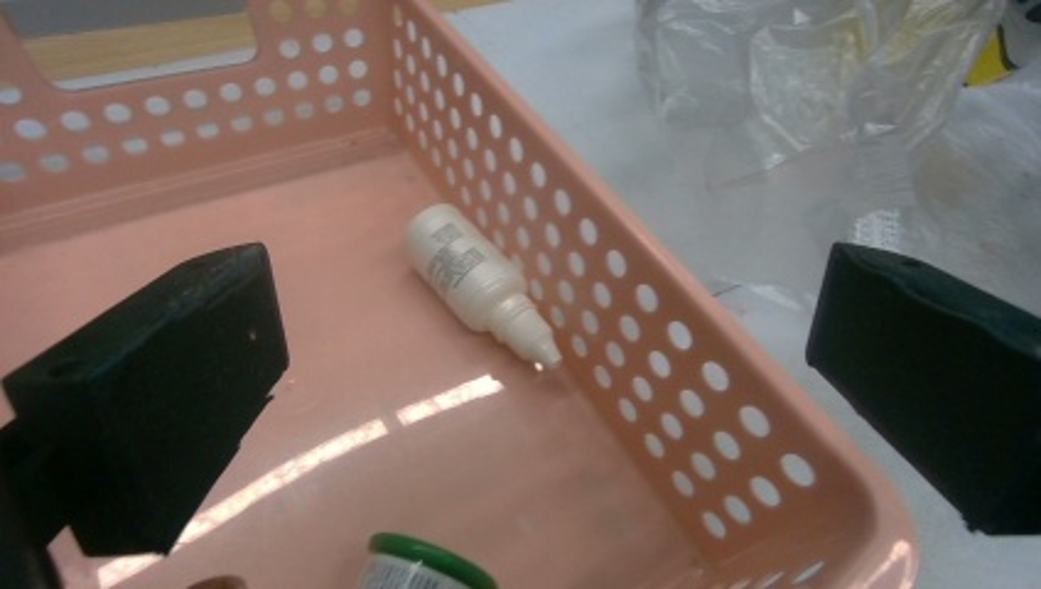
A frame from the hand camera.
<question>I need the width of the small white dropper bottle @ (475,276). Report lengths in inches.</question>
<answer>1.2 inches.</answer>
<question>What's your best estimate of how long the small white dropper bottle @ (475,276) is? Report lengths in inches.</question>
<answer>3.3 inches.</answer>
<question>Which of the two, the small white dropper bottle @ (475,276) or the green-capped container @ (421,565), is further from the camera?</question>
<answer>The small white dropper bottle.</answer>
